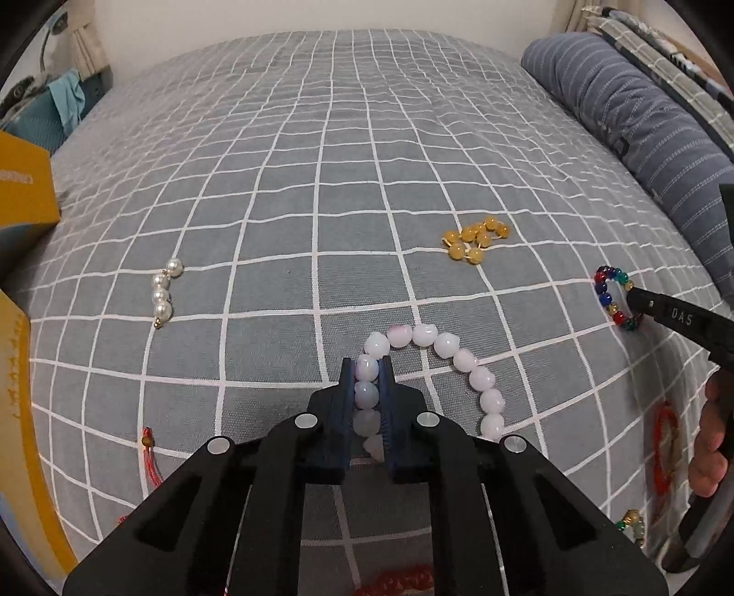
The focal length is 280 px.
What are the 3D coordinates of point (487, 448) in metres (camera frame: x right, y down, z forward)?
(0.036, 0.043, 0.069)

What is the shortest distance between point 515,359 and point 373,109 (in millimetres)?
339

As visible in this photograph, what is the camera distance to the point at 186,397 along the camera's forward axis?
110mm

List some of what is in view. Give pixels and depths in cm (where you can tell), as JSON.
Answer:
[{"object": "bed", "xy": [321, 138], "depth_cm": 25.1}, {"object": "pink bracelet", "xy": [464, 358]}, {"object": "red bracelet", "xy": [399, 585]}]

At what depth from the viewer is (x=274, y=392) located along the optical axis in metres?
0.12

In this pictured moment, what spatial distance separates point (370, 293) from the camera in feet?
0.48

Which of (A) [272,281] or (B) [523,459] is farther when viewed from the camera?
(A) [272,281]

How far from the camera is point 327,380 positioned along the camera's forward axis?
12.1cm

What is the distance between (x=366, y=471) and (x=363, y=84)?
52.0 centimetres

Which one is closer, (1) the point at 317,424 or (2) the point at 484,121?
(1) the point at 317,424

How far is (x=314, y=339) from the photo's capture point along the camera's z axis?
13.2 cm

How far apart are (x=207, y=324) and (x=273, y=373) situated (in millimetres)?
47

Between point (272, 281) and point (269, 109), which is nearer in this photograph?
point (272, 281)

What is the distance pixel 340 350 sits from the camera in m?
0.13

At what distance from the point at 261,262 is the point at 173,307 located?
0.06m

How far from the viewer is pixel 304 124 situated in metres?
0.27

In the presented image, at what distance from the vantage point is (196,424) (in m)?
0.10

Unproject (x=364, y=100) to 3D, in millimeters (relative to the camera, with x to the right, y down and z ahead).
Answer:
(-2, -285, 327)
